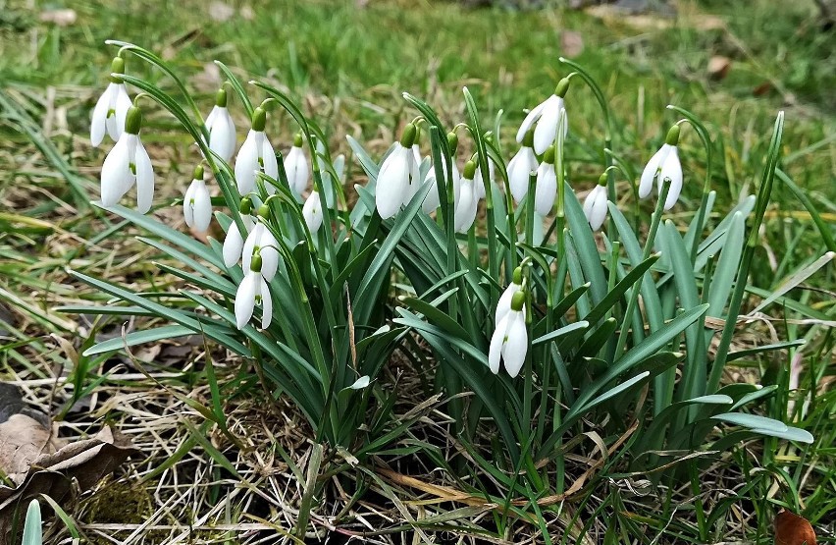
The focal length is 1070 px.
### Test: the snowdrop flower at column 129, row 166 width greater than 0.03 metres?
no

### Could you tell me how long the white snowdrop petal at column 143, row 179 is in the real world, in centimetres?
2.7

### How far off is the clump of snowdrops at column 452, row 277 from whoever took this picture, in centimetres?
39.6

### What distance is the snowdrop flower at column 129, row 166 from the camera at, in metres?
0.369

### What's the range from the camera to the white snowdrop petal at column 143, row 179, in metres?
0.374

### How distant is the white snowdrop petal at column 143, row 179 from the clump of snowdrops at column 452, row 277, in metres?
0.116

